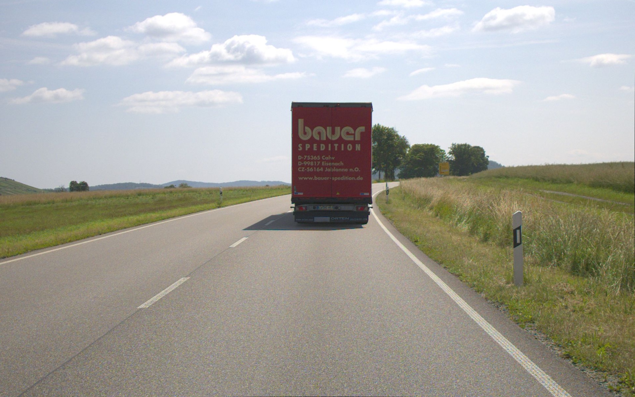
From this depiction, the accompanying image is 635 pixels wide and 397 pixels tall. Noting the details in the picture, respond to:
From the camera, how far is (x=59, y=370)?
9.06m

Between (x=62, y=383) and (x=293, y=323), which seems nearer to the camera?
(x=62, y=383)

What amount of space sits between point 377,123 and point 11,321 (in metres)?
23.7

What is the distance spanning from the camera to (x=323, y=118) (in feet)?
115

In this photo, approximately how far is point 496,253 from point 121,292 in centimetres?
1016

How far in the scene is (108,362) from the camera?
30.6 ft

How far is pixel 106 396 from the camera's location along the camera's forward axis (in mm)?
7927

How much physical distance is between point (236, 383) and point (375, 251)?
15.7m

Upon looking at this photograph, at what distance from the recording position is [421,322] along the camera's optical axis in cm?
1212

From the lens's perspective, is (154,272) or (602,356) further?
(154,272)

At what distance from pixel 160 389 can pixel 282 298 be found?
6.28m

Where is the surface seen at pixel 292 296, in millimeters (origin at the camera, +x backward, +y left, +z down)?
(-14724, 295, 1313)

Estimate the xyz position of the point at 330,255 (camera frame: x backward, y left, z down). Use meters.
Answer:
(-22.33, -0.30, 1.20)

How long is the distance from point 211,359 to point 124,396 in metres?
1.79

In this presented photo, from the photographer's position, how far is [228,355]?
9.77m

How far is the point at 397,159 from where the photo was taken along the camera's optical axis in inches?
1370

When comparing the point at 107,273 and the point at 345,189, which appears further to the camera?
the point at 345,189

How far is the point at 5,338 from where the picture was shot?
10842 millimetres

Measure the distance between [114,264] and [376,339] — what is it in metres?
10.00

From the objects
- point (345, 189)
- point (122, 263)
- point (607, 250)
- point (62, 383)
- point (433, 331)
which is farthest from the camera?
point (345, 189)

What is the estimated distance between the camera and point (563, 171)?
7095 centimetres

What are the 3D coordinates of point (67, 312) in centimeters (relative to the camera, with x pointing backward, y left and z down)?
(-1299, 284, 135)

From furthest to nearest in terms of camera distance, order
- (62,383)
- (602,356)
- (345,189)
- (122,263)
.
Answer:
(345,189), (122,263), (602,356), (62,383)
